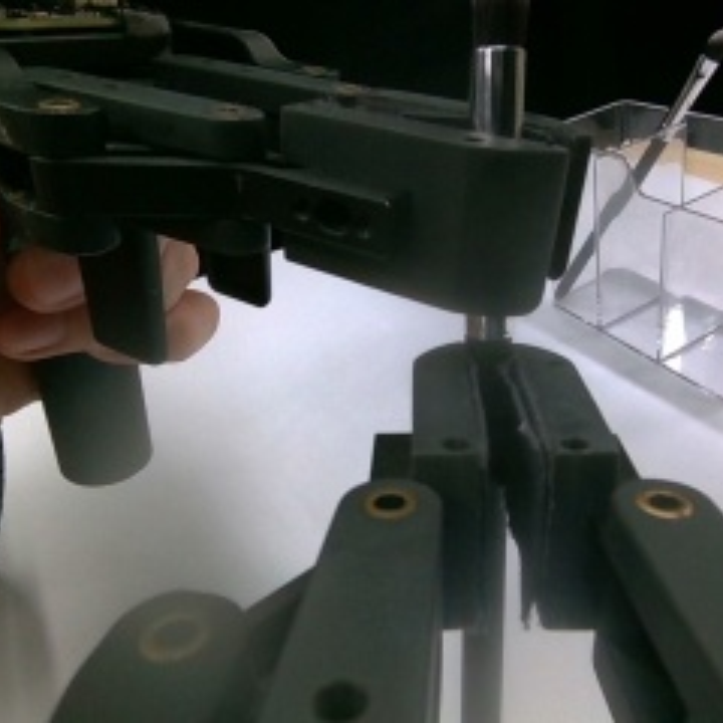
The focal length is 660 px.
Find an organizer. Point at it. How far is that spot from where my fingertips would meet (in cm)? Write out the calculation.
Where the fingertips would meet: at (481, 398), depth ≈ 11.2 cm
Organizer: at (694, 278), depth ≈ 27.1 cm
Forward = object depth - fingertip depth = 27.1 - 11.2 = 15.9 cm
Right of the fingertips ≈ 10.1 cm
Down from the fingertips ≈ -4.0 cm
Total distance = √(forward² + right² + down²) = √(15.9² + 10.1² + (-4.0)²) = 19.3 cm
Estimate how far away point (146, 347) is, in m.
0.122
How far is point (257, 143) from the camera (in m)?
0.095
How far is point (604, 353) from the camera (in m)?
0.333
